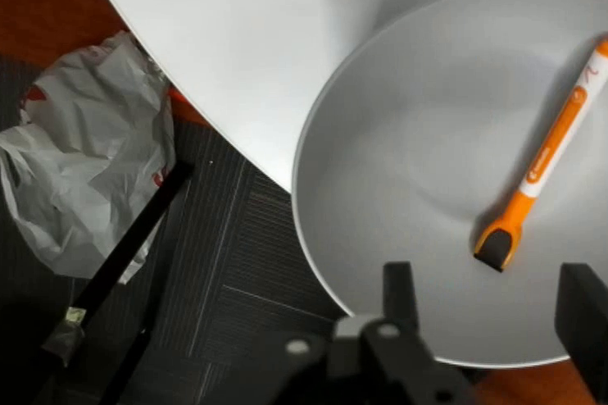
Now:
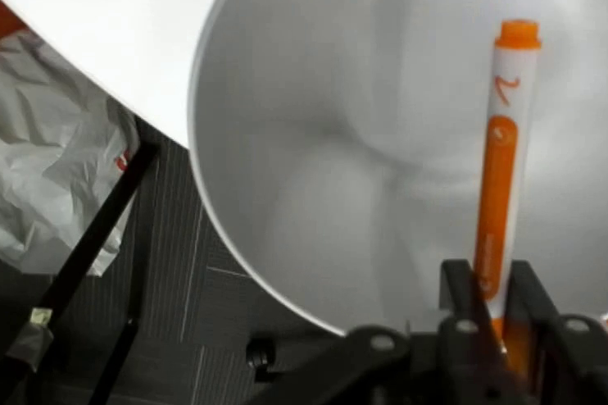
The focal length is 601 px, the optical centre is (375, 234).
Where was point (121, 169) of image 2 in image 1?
[157, 184]
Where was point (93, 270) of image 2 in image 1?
[122, 278]
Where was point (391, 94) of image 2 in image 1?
[438, 148]
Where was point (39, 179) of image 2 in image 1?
[84, 187]
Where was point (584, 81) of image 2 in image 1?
[597, 152]
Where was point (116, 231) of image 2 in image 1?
[147, 243]
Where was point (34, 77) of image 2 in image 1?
[91, 93]
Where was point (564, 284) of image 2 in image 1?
hidden
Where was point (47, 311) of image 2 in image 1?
[82, 311]
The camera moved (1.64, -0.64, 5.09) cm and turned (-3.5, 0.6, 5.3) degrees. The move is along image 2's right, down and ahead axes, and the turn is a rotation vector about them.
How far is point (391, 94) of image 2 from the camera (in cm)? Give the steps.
Same point in image 1: (438, 148)
Lens distortion: small
With the camera's turn undone = (438, 148) rotated by (3.5, -0.6, -5.3) degrees = (422, 105)
Disparity in x = 422 - 391 = 31 px
Pixels from centre = 422 - 375 = 47 px
Depth = (focal length · move right - pixels from centre · move ahead) / disparity = (601 · 1.64 - 47 · 5.09) / 31 = (985.64 - 239.23) / 31 = 746.41 / 31 = 24.1 cm
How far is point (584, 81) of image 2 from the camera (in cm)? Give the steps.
Same point in image 1: (597, 152)
Lens distortion: small
With the camera's turn undone = (597, 152) rotated by (3.5, -0.6, -5.3) degrees = (582, 95)
Disparity in y = 95 - 81 = 14 px
Pixels from centre = 95 - 234 = -139 px
Depth = (focal length · move down - pixels from centre · move ahead) / disparity = (601 · (-0.64) - (-139) · 5.09) / 14 = (-384.64 - (-707.51)) / 14 = 322.87 / 14 = 23.1 cm
